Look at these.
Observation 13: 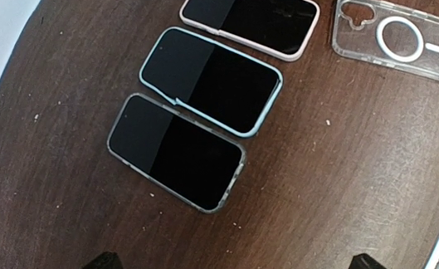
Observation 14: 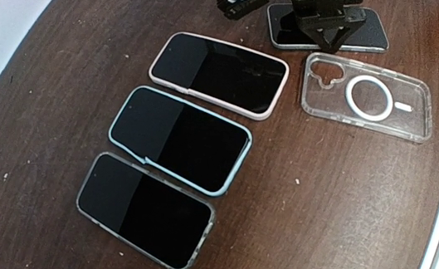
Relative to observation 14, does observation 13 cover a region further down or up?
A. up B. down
B
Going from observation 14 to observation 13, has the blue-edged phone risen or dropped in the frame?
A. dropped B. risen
B
